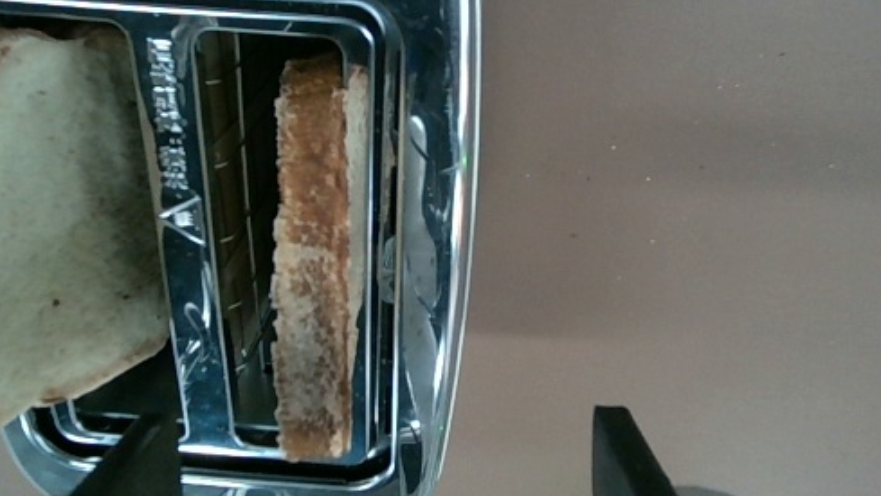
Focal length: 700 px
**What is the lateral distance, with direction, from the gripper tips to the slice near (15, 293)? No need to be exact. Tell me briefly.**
Estimate: 0.09 m left.

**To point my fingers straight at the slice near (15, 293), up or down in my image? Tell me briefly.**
Up, as the camera sees it.

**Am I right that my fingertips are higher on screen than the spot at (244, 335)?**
No.

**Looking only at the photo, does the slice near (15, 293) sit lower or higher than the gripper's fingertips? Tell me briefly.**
In the photo, the slice near (15, 293) appears higher than the gripper's fingertips.

